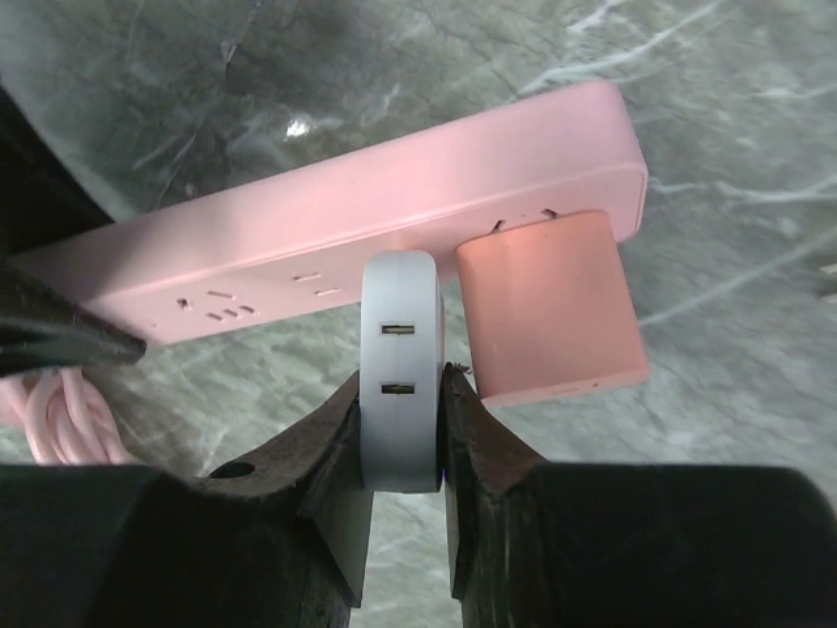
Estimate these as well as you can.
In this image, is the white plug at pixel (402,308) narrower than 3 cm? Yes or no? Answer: Yes
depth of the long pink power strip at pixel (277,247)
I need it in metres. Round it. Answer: 0.13
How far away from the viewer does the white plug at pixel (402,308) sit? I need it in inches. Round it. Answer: 4
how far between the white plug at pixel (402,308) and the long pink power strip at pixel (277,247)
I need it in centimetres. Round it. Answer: 4
